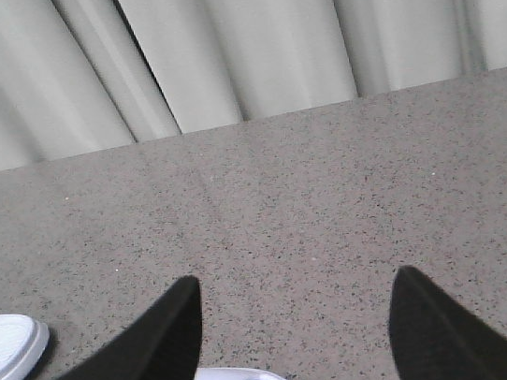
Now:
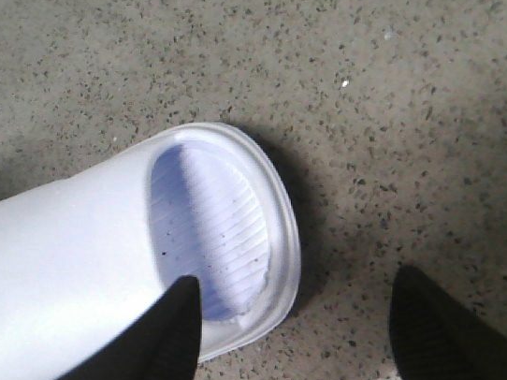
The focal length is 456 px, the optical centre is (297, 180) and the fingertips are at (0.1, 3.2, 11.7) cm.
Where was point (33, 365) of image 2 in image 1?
out of view
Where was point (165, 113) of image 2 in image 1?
[247, 356]
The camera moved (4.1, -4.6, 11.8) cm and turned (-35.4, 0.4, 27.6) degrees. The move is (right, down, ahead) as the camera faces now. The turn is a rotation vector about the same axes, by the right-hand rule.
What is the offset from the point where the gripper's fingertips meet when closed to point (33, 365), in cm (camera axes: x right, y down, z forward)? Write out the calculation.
Match in image 1: out of view, so can't triangulate
Depth ≈ 16.5 cm
Right of the camera ≈ -9.4 cm
Down from the camera ≈ 6.6 cm
Offset = (right, down, depth) - fingertips = (-9.4, 6.6, 16.5) - (0.1, 3.2, 11.7) = (-9.5, 3.4, 4.8) cm
If I closed now, would that point be between the fingertips? no
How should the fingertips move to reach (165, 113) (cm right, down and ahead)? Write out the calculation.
Match in image 1: (247, 356)
Lens distortion: small
With the camera's turn undone = (247, 356) rotated by (35.4, -0.4, -27.6) degrees = (263, 78)
Disparity in x = 263 - 165 = 98 px
Pixels from centre = 263 - 297 = -34 px
Depth = (focal length · move right - pixels from centre · move ahead) / disparity = (456 · 4.1 - (-34) · 11.8) / 98 = (1869.6 - (-401.2)) / 98 = 2270.8 / 98 = 23.2 cm
Right of the camera = (x - centre x) · depth / focal length = (165 - 297) · 23.2 / 456 = -6.7 cm
Down from the camera = (y - centre y) · depth / focal length = (113 - 180) · 23.2 / 456 = -3.4 cm
Offset = (right, down, depth) - fingertips = (-6.7, -3.4, 23.2) - (0.1, 3.2, 11.7) = (-6.8, -6.6, 11.5) cm
If I closed now, would that point be between the fingertips? no
